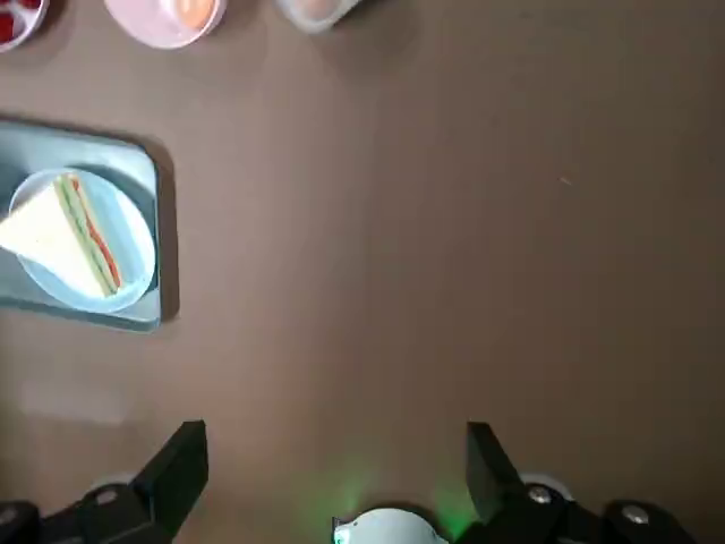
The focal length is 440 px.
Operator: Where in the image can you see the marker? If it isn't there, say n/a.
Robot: n/a
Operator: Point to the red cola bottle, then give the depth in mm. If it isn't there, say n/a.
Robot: n/a
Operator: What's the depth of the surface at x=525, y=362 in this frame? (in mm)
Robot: Estimated at 560 millimeters.
